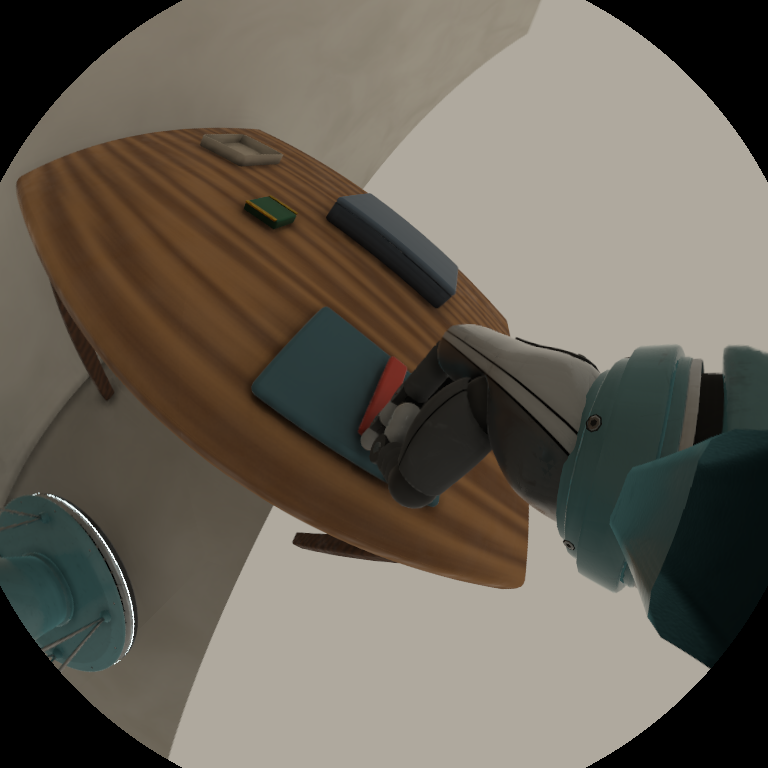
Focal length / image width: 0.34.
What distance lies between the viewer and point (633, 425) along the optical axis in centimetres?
3.1

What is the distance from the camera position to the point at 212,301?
176 mm

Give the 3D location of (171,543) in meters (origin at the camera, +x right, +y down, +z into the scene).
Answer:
(-0.655, 0.492, 0.507)

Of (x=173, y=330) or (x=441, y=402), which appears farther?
(x=173, y=330)

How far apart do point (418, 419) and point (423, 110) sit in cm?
240.3

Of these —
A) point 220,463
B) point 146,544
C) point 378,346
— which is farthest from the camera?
point 146,544

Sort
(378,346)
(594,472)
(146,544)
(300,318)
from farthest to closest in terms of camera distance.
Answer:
(146,544), (378,346), (300,318), (594,472)

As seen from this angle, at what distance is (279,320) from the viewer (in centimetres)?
21.1

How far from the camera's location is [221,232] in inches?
8.34

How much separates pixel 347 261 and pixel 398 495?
12.33 inches

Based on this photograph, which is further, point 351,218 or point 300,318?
point 351,218

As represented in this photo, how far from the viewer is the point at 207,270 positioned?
0.18 metres

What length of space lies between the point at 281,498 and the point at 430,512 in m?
0.13

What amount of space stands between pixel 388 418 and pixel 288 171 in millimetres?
540

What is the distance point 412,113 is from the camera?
1.15 meters

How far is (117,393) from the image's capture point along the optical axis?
0.58 meters

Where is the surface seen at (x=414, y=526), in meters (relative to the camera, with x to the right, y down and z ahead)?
(0.025, 0.118, 0.194)

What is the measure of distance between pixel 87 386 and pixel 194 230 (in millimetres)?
922

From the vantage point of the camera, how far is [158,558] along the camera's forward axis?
0.45m

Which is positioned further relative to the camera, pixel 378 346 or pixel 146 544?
pixel 146 544

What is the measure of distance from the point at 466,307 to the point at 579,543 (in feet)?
1.77

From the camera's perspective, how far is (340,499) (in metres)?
0.17

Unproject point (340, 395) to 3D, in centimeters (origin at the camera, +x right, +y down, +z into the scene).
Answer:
(-3.4, 0.9, 20.0)
